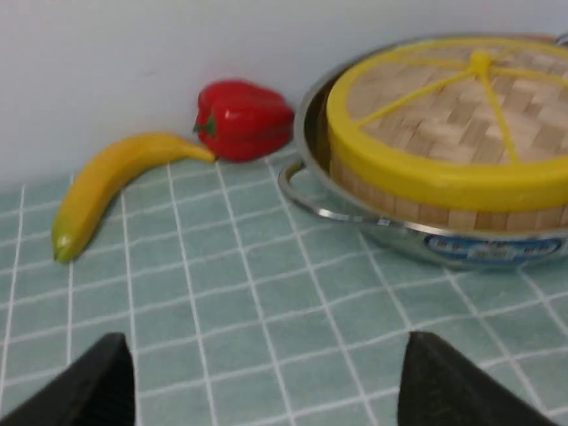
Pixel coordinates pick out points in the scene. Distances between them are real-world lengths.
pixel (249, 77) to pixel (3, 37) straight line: 22 cm
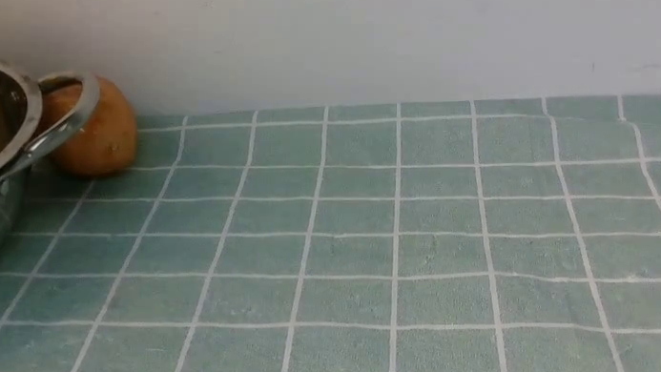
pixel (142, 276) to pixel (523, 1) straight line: 29 cm
